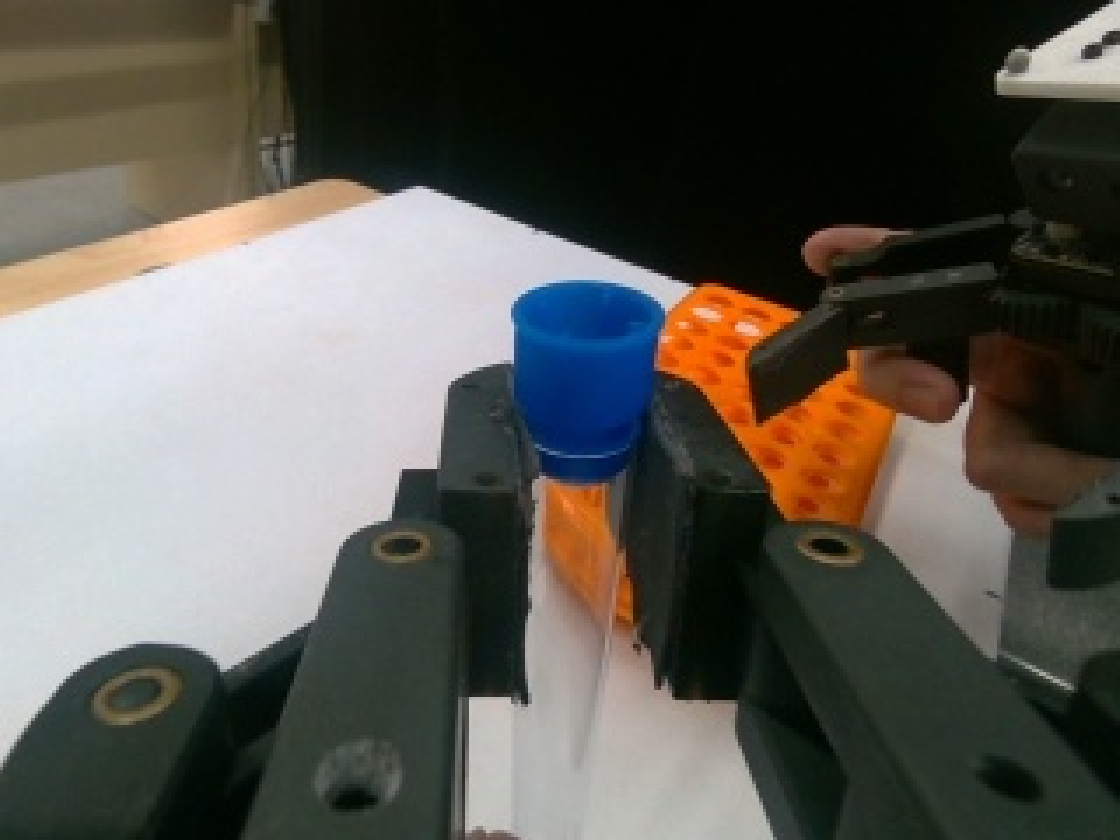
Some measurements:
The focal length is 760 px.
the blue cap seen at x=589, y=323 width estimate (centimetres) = 1.7
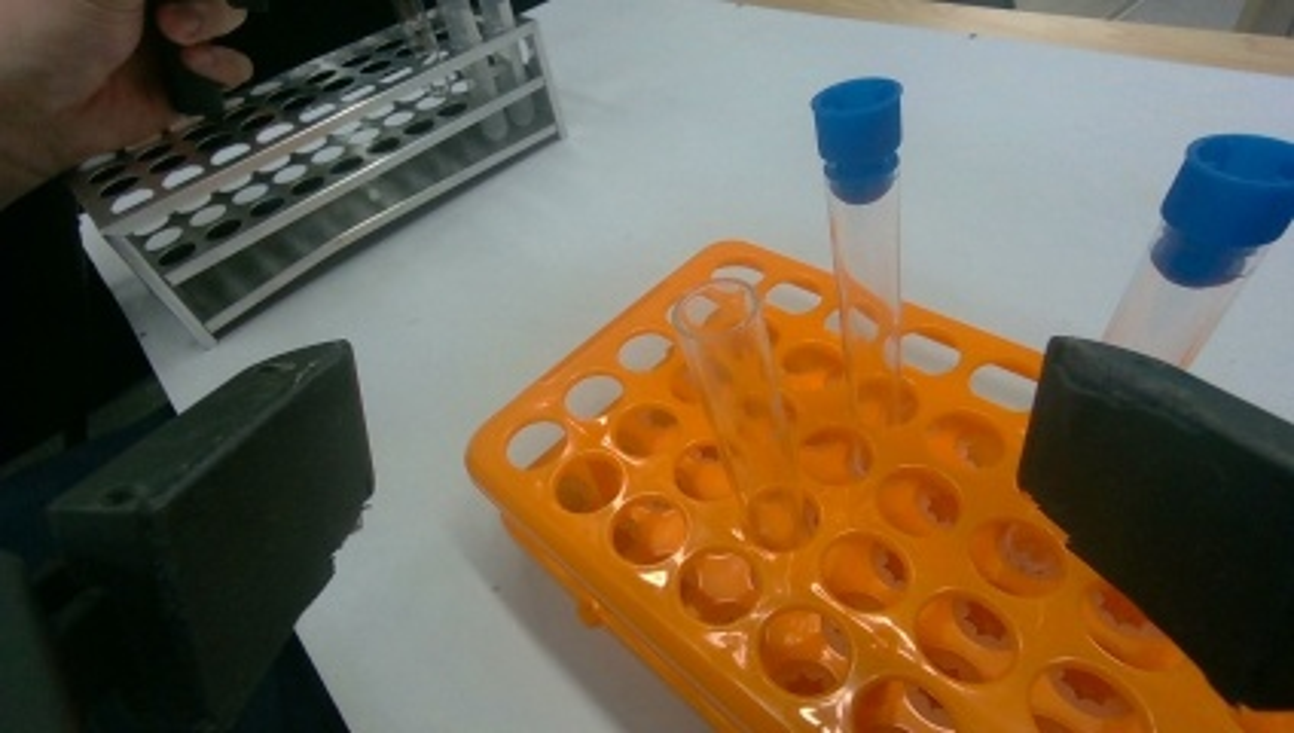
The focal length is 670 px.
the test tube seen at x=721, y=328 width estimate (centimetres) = 1.4
